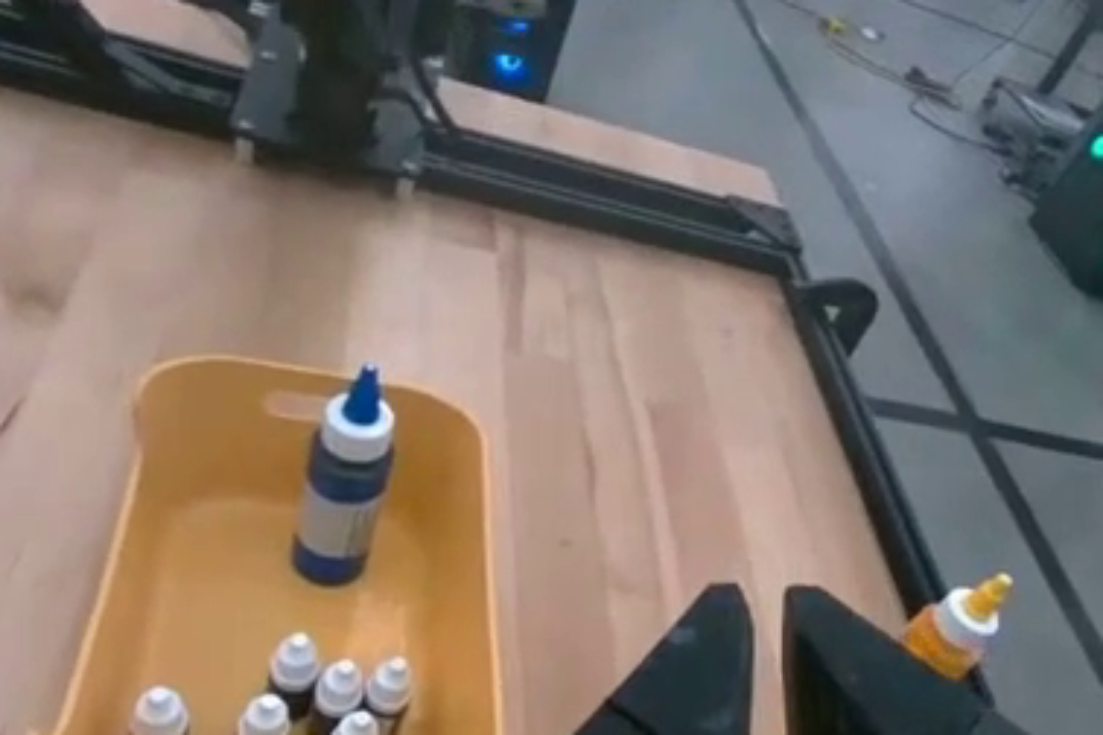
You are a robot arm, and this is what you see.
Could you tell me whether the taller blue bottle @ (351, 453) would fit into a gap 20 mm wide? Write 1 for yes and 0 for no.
0
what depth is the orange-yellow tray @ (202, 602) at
Around 407 mm
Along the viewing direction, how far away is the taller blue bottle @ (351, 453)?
Around 385 mm
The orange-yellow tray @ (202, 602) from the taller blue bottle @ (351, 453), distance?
Around 98 mm
